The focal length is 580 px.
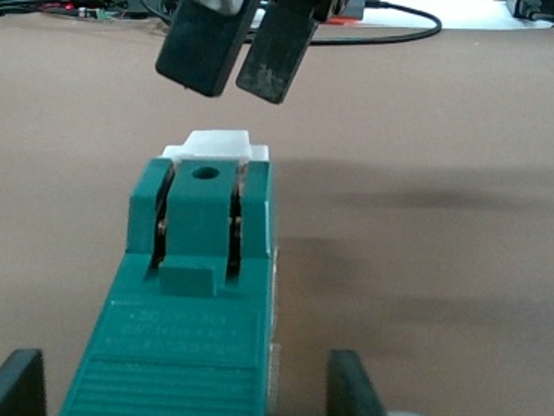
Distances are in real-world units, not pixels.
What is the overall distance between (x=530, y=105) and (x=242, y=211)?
0.29m

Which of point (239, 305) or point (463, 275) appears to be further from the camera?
point (463, 275)

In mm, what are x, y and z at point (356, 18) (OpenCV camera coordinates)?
(85, -205, 625)

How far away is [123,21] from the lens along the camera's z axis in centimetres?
59.8

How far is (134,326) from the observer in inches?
5.69

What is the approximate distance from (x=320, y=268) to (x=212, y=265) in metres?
0.07

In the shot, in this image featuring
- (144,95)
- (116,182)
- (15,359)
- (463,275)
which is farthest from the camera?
(144,95)

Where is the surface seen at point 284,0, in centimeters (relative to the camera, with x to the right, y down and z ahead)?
(0.3, -8.6, 23.6)

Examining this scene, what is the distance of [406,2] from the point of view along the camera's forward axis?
0.77 metres

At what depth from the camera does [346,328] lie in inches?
7.72

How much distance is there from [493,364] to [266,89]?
0.14 meters

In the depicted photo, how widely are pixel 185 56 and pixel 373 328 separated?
0.352ft

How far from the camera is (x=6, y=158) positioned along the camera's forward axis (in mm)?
301

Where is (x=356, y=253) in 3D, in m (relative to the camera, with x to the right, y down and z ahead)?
(0.031, 0.018, 0.235)

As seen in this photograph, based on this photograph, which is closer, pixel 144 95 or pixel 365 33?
pixel 144 95

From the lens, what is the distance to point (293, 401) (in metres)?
0.17

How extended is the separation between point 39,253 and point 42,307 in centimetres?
3.6

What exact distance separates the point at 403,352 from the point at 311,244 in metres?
0.07

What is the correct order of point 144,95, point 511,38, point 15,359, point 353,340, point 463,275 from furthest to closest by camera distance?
point 511,38
point 144,95
point 463,275
point 353,340
point 15,359

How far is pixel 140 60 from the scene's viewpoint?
47.1cm

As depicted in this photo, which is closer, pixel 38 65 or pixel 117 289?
pixel 117 289

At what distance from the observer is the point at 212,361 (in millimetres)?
137

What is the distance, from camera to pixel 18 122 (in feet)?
1.14
